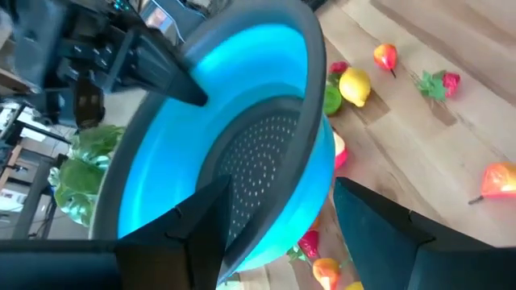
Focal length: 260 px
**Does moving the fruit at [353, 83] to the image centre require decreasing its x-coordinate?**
yes

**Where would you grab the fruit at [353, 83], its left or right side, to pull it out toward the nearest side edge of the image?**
right

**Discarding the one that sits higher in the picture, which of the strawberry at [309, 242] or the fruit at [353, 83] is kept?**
the strawberry

